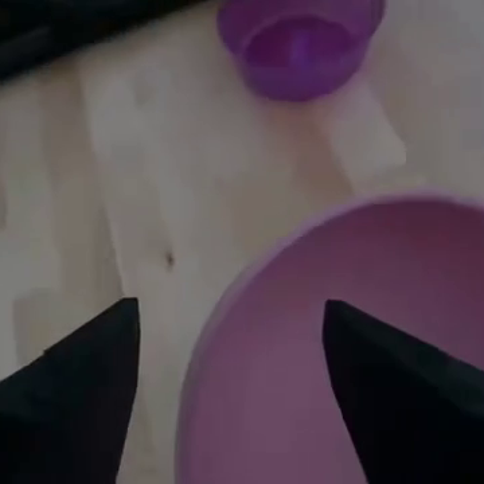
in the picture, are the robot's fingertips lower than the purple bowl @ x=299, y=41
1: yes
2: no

1

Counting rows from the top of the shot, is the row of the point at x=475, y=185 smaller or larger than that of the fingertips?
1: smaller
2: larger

1

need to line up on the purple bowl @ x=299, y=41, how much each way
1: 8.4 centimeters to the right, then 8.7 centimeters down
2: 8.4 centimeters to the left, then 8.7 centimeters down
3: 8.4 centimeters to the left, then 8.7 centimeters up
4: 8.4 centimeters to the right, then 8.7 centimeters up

4

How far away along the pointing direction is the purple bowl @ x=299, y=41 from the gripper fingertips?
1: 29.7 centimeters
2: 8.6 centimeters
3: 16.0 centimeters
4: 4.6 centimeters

1

